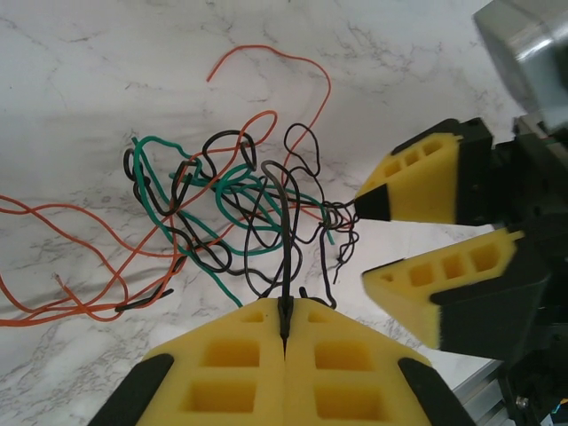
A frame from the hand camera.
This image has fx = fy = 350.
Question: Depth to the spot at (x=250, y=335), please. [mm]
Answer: roughly 72 millimeters

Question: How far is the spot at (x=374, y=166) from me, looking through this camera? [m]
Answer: roughly 0.33 meters

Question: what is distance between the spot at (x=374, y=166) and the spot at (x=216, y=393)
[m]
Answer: roughly 0.29 meters

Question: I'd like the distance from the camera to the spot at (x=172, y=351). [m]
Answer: roughly 0.07 meters

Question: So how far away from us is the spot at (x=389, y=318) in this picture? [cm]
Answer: roughly 30 centimeters

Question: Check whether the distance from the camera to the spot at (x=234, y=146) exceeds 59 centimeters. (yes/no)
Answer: no

